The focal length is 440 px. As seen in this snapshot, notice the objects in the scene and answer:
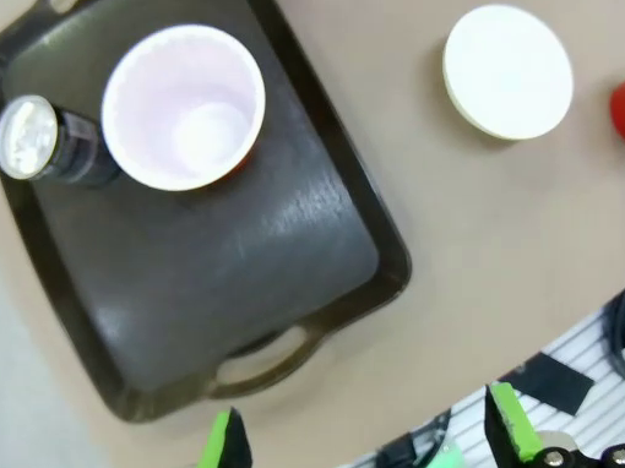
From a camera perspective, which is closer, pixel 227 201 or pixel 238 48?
pixel 238 48

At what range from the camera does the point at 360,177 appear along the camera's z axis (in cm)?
34.8

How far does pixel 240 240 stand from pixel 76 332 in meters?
0.170

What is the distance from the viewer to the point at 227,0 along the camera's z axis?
1.134 feet

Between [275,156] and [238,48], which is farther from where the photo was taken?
[275,156]

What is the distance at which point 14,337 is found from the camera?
354 millimetres

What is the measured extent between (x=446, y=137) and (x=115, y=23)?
31.0 centimetres

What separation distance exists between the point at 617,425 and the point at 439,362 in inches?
17.76

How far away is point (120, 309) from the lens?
1.157 feet

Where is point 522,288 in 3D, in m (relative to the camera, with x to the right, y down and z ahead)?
(0.197, 0.051, 0.385)

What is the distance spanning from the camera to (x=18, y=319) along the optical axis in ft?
1.154

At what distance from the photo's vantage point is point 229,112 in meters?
0.354

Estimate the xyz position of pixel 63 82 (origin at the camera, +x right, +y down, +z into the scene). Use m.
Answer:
(-0.219, -0.132, 0.332)

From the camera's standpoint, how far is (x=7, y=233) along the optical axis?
34.2cm

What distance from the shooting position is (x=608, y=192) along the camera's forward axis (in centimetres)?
38.0

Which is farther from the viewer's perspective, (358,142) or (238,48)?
(358,142)

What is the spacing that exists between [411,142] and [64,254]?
317 mm

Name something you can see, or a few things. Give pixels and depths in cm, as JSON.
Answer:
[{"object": "tray", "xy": [260, 254], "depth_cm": 35.8}]
